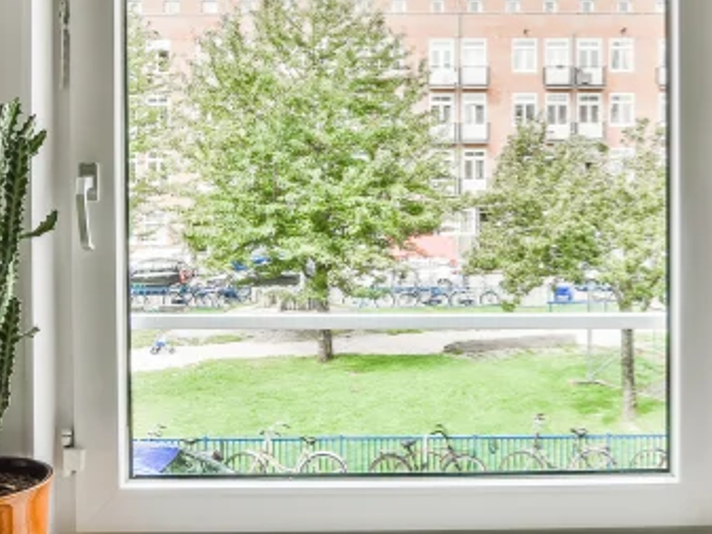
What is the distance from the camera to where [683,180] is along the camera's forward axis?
144 cm

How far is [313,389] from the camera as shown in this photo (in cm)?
155

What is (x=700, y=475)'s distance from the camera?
150 centimetres

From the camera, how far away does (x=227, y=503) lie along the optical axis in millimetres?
1531

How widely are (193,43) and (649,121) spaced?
789mm

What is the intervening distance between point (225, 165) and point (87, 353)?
387 mm

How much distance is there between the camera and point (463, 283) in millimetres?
1504

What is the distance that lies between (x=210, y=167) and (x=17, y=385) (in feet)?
1.50

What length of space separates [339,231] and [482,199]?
0.25 metres

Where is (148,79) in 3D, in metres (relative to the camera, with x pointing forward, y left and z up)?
(1.49, 0.35, 0.32)

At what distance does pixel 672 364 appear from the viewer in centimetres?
149

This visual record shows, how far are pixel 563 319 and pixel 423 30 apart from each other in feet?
1.81

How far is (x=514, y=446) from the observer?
1537 mm

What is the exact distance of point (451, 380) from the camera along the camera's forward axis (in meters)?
1.53

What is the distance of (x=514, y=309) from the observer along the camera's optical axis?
1.51 meters

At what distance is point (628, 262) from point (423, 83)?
1.53 ft

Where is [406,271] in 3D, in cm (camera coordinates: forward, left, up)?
(151, -9, 0)

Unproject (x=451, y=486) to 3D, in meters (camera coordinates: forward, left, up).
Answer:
(1.52, -0.16, -0.36)
